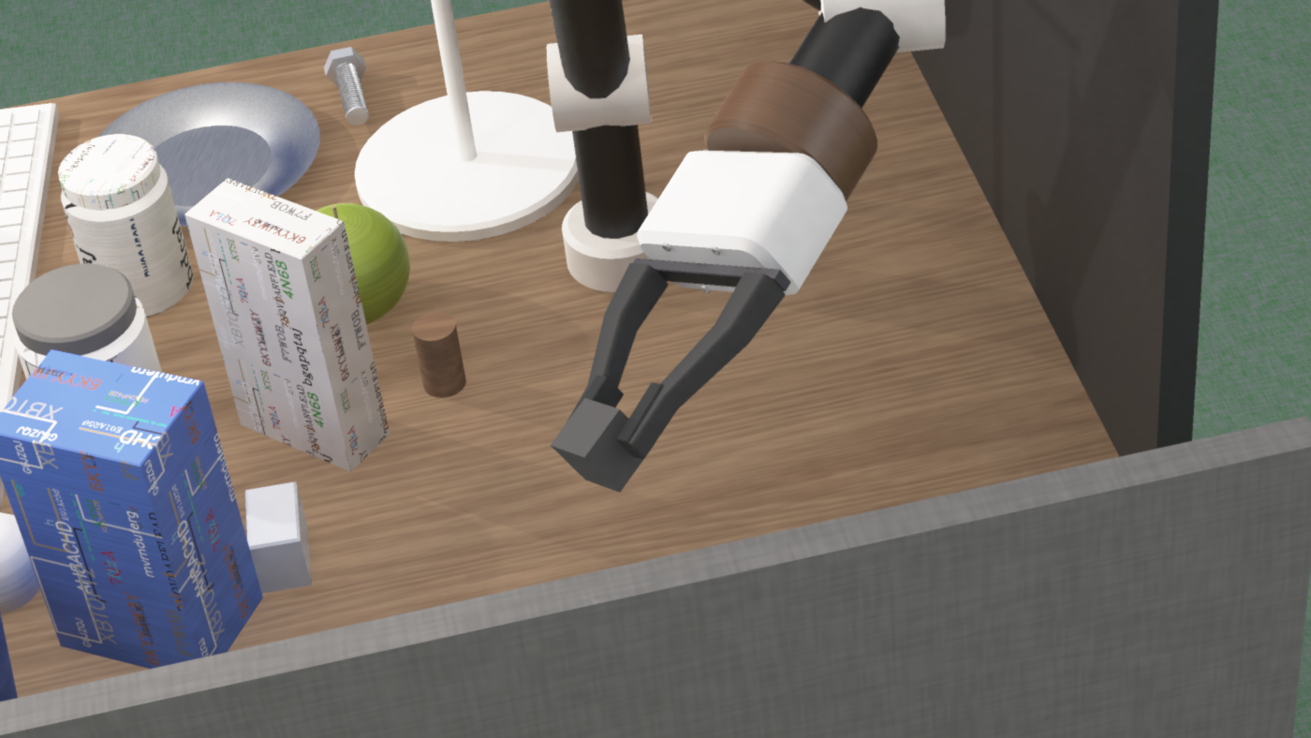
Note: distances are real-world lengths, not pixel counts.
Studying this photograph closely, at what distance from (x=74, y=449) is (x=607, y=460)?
0.319 meters

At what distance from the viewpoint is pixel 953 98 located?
1.721 metres

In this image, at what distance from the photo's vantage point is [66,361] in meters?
1.394

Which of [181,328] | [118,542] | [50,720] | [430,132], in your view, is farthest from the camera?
[430,132]

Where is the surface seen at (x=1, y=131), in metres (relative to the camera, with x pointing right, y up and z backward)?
(-0.450, 0.163, -1.815)

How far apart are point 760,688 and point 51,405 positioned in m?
0.403

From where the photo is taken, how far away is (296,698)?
3.898 ft

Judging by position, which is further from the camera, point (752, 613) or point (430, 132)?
point (430, 132)

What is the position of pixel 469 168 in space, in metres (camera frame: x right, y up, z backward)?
(-0.123, 0.132, -1.740)

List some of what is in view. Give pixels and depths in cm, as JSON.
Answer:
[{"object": "box", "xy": [289, 322], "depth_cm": 149.0}, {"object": "cube", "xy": [596, 445], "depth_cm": 117.2}]

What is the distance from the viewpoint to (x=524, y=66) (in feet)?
6.058

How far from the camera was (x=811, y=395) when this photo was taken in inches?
61.64

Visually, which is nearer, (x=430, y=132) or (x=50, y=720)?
(x=50, y=720)

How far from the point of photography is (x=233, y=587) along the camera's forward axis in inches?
56.90

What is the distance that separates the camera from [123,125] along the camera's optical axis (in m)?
1.813

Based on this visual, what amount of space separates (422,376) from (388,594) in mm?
168

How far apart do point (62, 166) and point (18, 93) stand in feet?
5.536

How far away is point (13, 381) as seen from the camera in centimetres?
162.3
